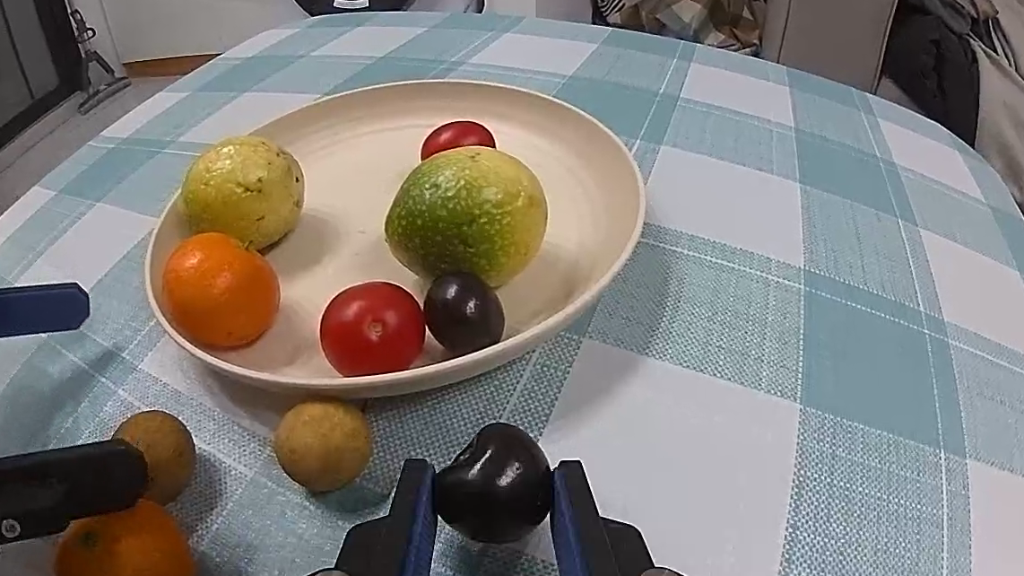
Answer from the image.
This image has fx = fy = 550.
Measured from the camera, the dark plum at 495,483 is 11.3 centimetres away.
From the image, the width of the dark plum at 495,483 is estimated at 2.6 centimetres.
